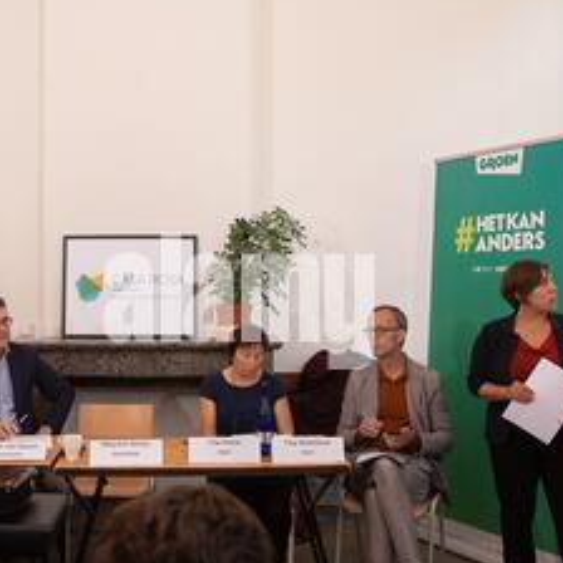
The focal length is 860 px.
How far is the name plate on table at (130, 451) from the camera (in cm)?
363.9
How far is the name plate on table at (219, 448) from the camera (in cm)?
365.0
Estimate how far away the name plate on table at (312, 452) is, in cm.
361.9
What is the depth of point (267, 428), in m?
4.055
